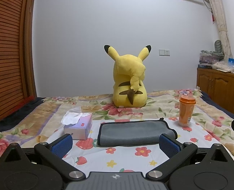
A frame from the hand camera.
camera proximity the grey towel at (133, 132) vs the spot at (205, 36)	The grey towel at (133, 132)
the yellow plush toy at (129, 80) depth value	85.3 centimetres
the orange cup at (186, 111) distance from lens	53.7 centimetres
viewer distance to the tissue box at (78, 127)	47.3 centimetres
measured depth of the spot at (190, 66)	183.4 centimetres
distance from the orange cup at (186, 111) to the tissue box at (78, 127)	45.8 centimetres
